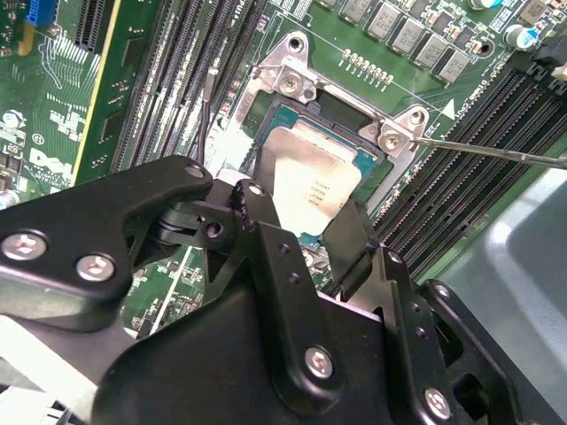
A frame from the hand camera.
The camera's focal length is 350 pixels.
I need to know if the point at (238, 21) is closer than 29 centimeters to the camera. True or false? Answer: True.
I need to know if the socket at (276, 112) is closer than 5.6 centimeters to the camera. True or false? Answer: False.
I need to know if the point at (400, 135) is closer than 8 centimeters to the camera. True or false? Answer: False.
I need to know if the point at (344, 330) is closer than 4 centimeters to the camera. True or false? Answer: False.
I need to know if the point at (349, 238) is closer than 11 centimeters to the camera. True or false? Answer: False.
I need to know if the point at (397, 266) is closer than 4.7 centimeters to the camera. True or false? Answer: False.
